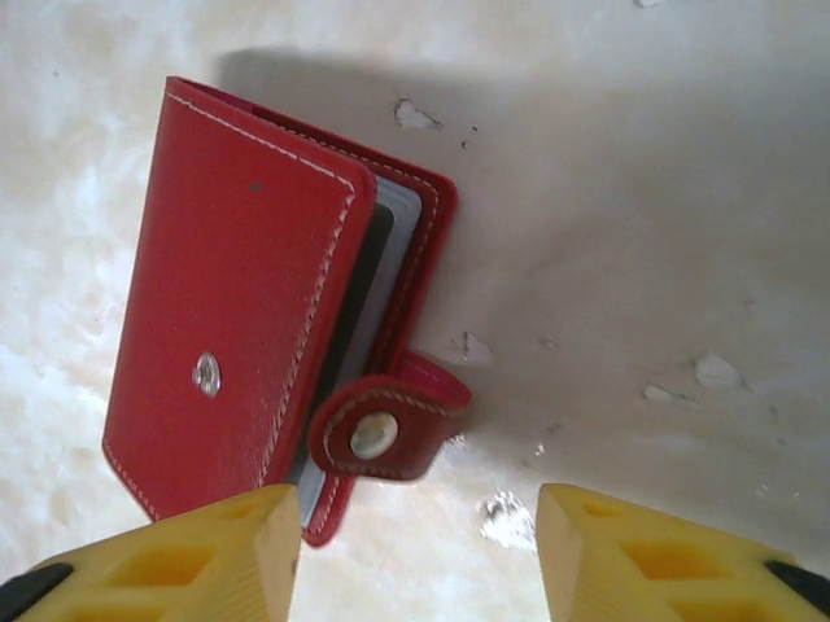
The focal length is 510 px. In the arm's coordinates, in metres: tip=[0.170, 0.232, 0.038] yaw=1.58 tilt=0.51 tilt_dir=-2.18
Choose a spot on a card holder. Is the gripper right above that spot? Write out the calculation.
Card holder: at (235, 325)
Where the gripper would land: (470, 446)
Gap right in the picture ≈ -0.040 m
Gap up in the picture ≈ 0.031 m
Picture right, in the arm's axes = (cos(yaw), sin(yaw)) = (cos(1.58), sin(1.58)) = (-0.009, 1.000)
Picture up, in the arm's axes = (-sin(yaw), cos(yaw)) = (-1.000, -0.009)
Move = gap right × picture right + gap up × picture up = -0.040 × (-0.009, 1.000) + 0.031 × (-1.000, -0.009) = (-0.031, -0.040) m
Goal = tip + move = (0.170, 0.232) + (-0.031, -0.040) = (0.139, 0.192) m
Length of the move = √((-0.031)² + (-0.040)²) = 0.051 m
Lined up (within 0.02 m)? 0.051 ≥ 0.02, so no
